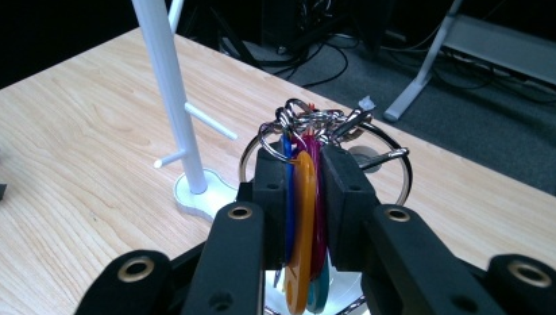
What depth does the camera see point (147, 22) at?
0.6ft
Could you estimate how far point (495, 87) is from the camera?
5.3ft
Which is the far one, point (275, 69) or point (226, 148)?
point (275, 69)
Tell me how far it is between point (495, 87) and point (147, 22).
6.4ft
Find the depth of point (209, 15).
4.9ft
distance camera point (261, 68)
5.4ft
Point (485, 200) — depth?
1.2ft
